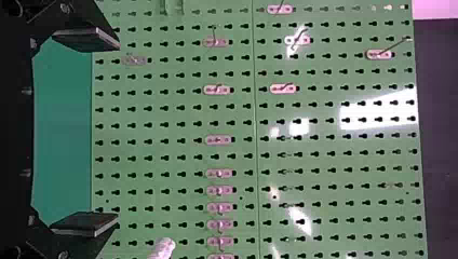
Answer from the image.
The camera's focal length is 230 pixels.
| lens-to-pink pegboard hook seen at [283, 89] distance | 0.705 metres. |
